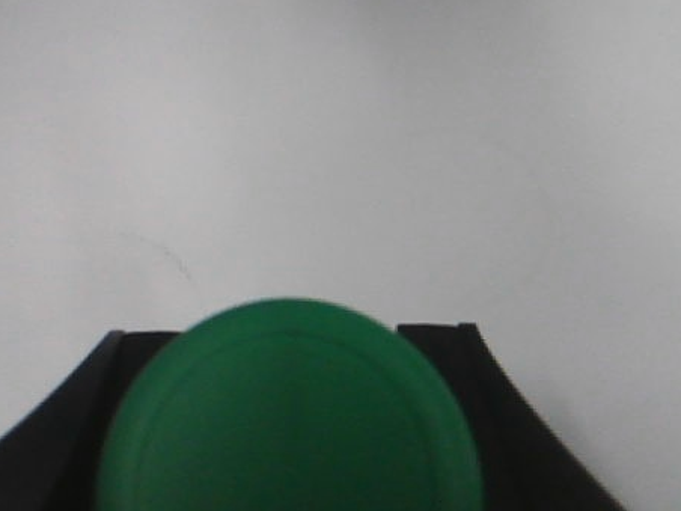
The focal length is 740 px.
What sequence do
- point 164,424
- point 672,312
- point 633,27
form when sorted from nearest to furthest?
point 164,424
point 672,312
point 633,27

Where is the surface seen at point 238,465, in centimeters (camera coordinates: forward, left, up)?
(7.9, 1.1, -2.1)

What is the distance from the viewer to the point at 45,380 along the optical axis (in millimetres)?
186

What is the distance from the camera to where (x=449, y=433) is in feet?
0.26

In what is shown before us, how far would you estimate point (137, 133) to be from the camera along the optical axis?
0.664 feet

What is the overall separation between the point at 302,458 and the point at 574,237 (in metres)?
0.14

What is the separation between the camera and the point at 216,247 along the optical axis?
7.67 inches

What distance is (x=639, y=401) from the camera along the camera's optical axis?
192mm

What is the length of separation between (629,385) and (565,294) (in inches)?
1.01

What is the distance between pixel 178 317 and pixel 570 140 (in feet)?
0.38

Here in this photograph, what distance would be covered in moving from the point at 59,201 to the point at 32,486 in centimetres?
13.5

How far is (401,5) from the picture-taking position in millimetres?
217

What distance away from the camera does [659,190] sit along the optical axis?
0.664 ft

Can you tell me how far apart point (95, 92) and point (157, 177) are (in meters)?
0.03

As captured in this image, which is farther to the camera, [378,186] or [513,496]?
[378,186]

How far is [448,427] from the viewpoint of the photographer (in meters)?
0.08

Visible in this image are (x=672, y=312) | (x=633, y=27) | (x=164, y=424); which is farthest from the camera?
(x=633, y=27)

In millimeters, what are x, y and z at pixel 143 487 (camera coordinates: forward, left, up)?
(77, 20, -23)

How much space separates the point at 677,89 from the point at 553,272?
65mm

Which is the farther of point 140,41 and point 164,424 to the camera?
point 140,41

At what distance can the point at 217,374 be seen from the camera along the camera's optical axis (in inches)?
3.29

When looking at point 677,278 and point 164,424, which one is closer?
point 164,424

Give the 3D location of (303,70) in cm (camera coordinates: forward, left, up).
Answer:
(21.0, 1.0, 5.3)
